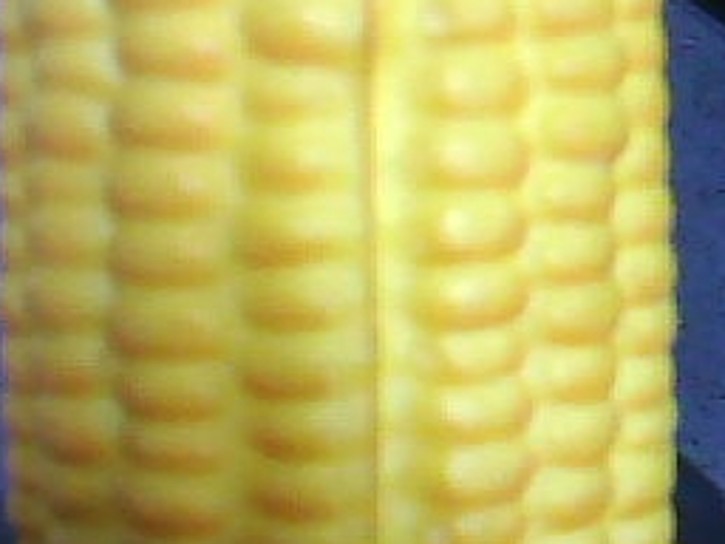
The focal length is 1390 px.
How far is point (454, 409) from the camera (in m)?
0.09
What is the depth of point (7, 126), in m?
0.09
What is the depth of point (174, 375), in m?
0.09
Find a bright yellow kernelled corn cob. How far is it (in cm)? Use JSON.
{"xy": [335, 284], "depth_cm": 8.5}
